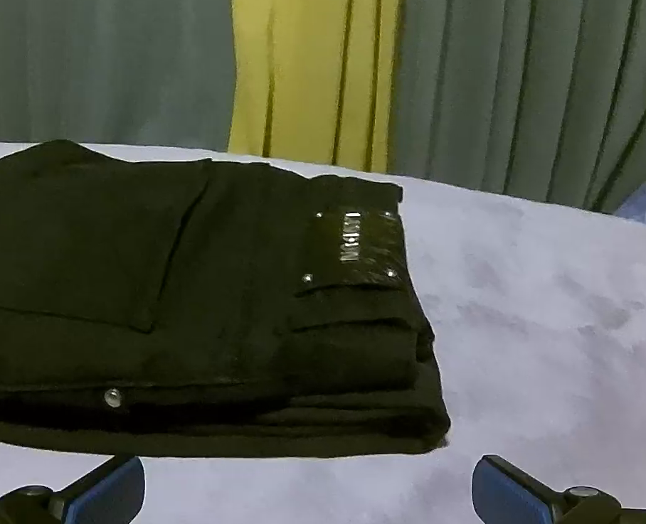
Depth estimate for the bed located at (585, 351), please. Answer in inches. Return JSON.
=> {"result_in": 13.3}
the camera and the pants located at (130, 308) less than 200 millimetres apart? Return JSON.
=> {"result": false}
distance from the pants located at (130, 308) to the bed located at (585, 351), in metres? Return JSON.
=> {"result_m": 0.296}
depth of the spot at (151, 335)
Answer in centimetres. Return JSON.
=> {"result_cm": 25.6}
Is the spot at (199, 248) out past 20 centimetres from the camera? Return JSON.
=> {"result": true}
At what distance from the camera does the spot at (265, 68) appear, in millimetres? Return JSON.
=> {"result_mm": 1146}
